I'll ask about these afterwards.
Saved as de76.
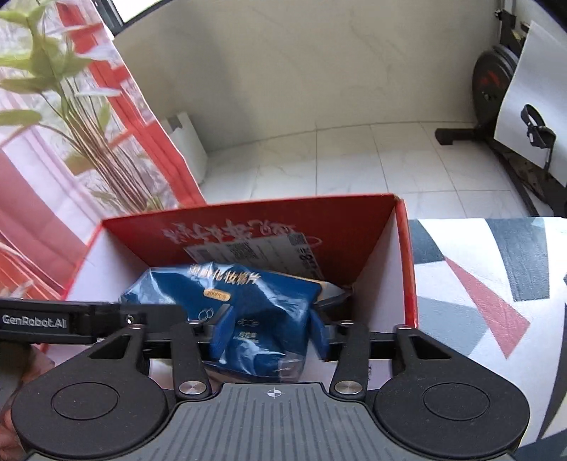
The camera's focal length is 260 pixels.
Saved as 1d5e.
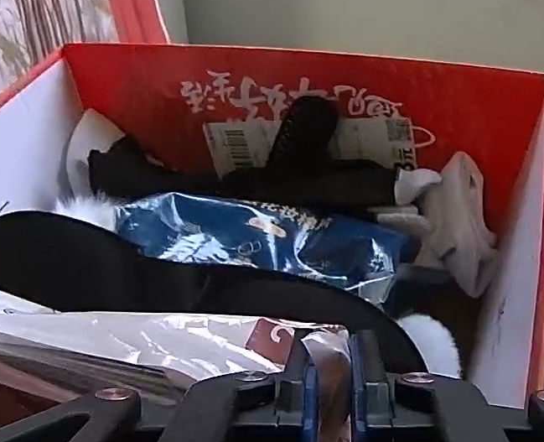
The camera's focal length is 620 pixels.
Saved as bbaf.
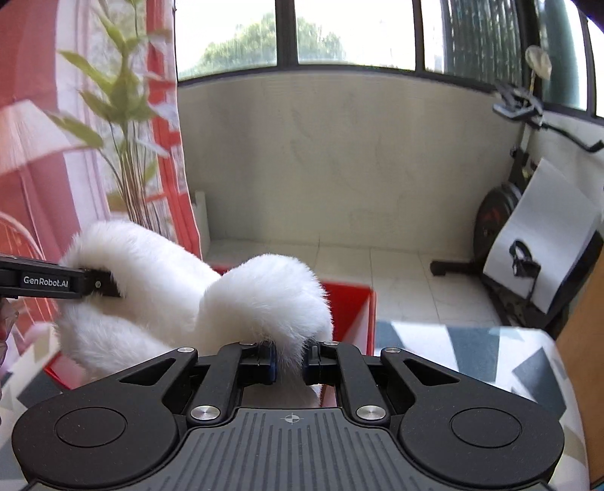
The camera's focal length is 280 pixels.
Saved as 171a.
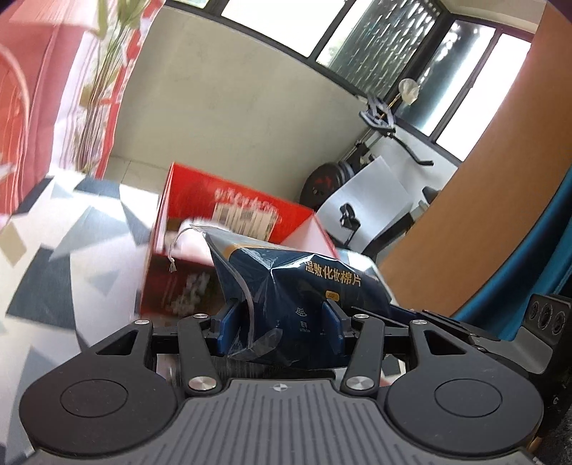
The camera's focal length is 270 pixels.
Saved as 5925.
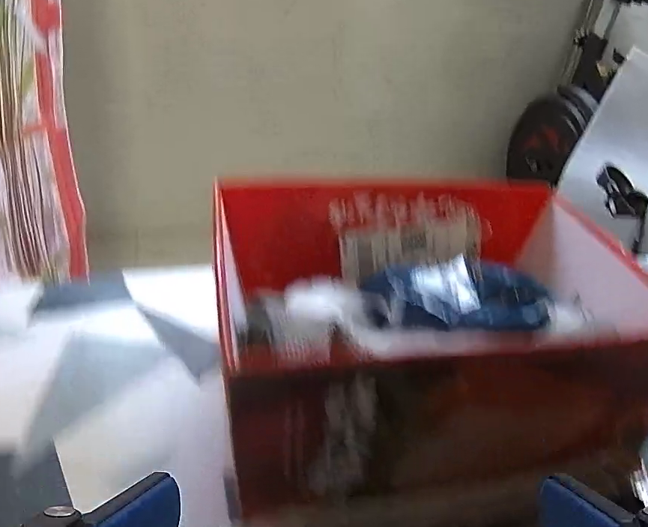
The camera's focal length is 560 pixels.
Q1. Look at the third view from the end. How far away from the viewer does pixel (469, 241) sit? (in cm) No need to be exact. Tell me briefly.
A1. 145 cm or so.

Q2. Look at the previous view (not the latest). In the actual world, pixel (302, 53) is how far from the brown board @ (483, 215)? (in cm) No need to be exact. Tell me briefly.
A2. Straight line: 154 cm.

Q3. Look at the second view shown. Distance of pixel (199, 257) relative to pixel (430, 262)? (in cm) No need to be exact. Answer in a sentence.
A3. It comes to 11 cm.

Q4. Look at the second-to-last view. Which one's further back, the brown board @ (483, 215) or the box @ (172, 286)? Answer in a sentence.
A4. I'd go with the brown board.

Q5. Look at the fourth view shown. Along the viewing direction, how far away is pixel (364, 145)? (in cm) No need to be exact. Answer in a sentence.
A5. It's 147 cm away.

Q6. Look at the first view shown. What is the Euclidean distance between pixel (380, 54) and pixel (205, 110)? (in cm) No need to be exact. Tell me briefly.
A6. Around 101 cm.

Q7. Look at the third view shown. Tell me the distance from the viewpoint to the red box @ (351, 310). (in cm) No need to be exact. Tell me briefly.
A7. Maybe 32 cm.

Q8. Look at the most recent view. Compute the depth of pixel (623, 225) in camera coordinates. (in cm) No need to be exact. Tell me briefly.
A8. Looks like 116 cm.

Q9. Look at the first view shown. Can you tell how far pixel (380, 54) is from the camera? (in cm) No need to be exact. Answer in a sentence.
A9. Pixel (380, 54) sits about 95 cm away.

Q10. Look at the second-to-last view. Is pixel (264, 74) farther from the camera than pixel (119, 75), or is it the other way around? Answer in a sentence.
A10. It's pixel (264, 74).

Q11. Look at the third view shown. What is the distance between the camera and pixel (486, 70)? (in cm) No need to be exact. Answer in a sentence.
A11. The camera is 102 cm from pixel (486, 70).

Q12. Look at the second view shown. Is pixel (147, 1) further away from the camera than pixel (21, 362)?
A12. yes

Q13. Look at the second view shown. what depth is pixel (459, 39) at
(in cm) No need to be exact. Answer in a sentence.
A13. That's 152 cm.

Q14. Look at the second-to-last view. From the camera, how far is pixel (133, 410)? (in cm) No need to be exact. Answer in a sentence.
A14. It's 4 cm away.

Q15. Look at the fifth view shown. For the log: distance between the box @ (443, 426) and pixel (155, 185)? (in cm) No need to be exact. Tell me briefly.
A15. Straight line: 153 cm.

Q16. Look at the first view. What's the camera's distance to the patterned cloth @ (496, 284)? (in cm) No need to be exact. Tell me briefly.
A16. Approximately 21 cm.

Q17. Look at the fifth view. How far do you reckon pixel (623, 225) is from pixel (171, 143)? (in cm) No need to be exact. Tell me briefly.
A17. About 125 cm, straight-line.

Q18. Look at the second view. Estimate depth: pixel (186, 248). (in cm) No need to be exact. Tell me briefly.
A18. Roughly 29 cm from the viewpoint.

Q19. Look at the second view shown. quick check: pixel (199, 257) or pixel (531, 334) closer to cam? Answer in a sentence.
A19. Pretty sure it's pixel (531, 334).

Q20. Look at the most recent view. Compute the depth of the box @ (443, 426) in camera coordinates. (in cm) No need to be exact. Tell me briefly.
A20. Depth: 29 cm.

